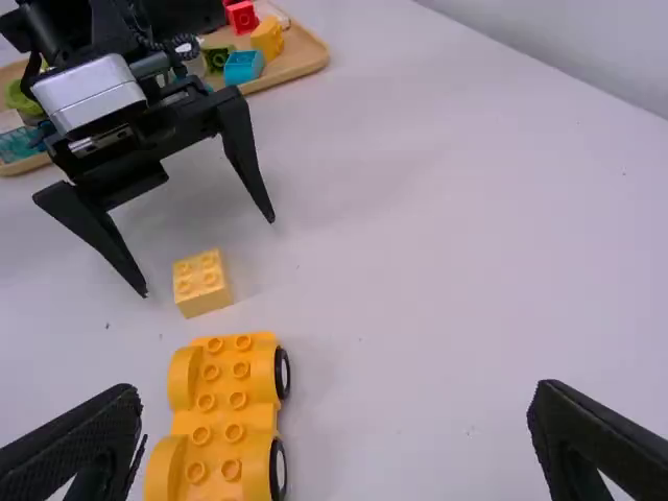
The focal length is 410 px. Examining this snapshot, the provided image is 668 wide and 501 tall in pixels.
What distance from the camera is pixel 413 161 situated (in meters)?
0.345

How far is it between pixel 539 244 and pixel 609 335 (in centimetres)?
7.2

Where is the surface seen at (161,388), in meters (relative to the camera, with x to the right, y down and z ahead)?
(-0.101, 0.077, 0.236)

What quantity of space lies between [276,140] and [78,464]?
34.5 cm

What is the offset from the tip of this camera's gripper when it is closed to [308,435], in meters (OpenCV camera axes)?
(-0.015, 0.059, 0.116)

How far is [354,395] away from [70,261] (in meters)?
0.241

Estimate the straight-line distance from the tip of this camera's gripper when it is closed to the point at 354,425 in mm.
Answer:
129

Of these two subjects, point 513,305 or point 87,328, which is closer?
point 513,305

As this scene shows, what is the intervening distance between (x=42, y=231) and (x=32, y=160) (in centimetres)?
9.4

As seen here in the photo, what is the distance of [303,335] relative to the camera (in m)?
0.249

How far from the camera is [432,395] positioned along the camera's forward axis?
0.716 feet

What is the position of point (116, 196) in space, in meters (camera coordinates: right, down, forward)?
(-0.149, -0.040, 0.277)

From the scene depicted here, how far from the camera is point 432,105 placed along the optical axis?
0.397m

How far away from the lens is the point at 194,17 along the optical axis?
0.282 meters

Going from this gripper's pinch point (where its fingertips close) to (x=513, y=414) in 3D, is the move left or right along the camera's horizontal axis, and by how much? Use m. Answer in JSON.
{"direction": "right", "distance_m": 0.090}

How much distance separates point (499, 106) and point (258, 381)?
13.15 inches

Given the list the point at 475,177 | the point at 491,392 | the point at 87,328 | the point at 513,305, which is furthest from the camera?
the point at 475,177

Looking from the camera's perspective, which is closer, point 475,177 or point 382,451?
point 382,451

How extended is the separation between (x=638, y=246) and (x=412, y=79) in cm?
27.1

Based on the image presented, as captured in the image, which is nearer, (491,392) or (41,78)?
(41,78)

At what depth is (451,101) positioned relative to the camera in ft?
1.306

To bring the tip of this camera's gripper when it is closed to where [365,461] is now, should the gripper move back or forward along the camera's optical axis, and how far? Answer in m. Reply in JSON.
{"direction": "forward", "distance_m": 0.105}

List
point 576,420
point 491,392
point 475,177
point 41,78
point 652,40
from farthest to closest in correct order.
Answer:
1. point 652,40
2. point 475,177
3. point 491,392
4. point 41,78
5. point 576,420

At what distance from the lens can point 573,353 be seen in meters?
0.225

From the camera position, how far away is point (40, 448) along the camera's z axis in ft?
0.212

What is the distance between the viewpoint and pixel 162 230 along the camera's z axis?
0.322 m

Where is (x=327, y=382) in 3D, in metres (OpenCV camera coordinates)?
(-0.005, 0.071, 0.228)
